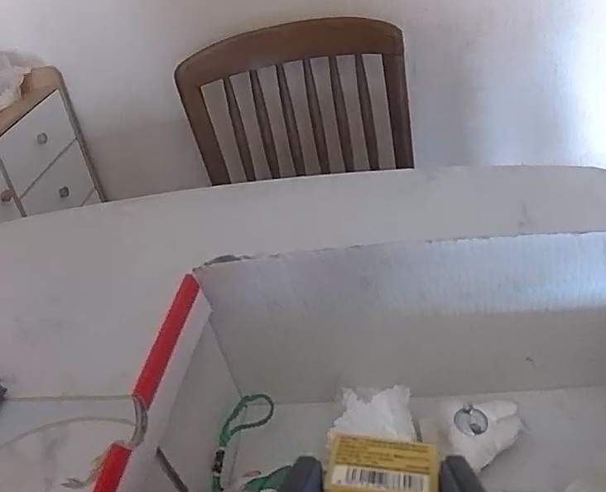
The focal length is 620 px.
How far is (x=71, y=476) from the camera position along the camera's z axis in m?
0.381

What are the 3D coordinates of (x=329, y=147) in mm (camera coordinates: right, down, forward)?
(53, -210, 1311)

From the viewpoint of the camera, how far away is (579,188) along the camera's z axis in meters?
0.532

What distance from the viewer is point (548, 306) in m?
0.316

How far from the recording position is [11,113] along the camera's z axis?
121.9 cm

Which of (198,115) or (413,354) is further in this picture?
(198,115)

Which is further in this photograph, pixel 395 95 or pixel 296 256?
pixel 395 95

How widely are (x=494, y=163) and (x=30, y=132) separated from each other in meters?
1.026

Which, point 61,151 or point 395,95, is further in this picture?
point 61,151

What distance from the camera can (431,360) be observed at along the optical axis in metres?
0.350

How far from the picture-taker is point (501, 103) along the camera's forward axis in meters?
1.260

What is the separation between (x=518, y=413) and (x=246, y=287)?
16.9cm

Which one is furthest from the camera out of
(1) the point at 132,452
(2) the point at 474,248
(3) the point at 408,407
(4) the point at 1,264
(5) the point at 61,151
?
(5) the point at 61,151

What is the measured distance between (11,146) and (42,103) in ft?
0.525

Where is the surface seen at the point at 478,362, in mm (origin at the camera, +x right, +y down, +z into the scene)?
(102, 67, 345)

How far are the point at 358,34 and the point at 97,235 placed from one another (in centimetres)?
69.4

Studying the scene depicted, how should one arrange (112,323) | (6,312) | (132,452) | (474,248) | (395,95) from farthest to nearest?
(395,95), (6,312), (112,323), (474,248), (132,452)

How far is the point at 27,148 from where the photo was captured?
121.8 cm

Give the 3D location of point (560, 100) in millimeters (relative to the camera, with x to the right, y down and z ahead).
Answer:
(548, -330, 1235)

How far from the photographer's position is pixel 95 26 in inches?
50.49

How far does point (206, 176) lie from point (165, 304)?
0.969 metres

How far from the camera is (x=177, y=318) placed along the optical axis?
1.047ft

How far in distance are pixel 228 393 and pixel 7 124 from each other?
40.66 inches
